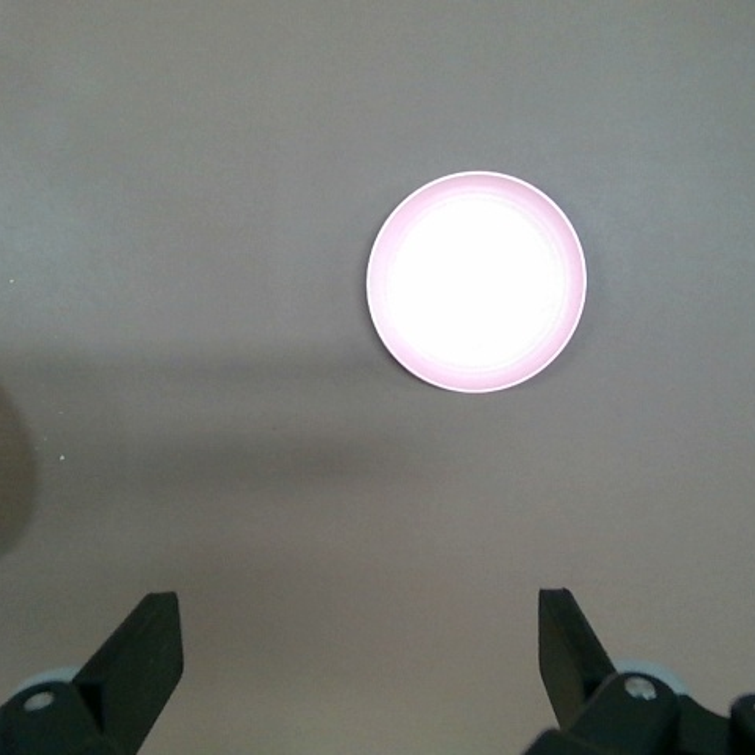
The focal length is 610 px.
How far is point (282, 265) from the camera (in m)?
0.57
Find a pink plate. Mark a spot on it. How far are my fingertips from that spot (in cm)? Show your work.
Where the fingertips would meet: pixel (359, 601), depth ≈ 16.4 cm
Pink plate: pixel (478, 260), depth ≈ 56.4 cm
Ahead = object depth - fingertip depth = 56.4 - 16.4 = 40.0 cm
Right of the fingertips ≈ 8.4 cm
Down from the fingertips ≈ -17.1 cm
Distance = √(ahead² + right² + down²) = √(40.0² + 8.4² + (-17.1)²) = 44.3 cm
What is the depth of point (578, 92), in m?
0.55
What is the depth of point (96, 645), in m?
0.64
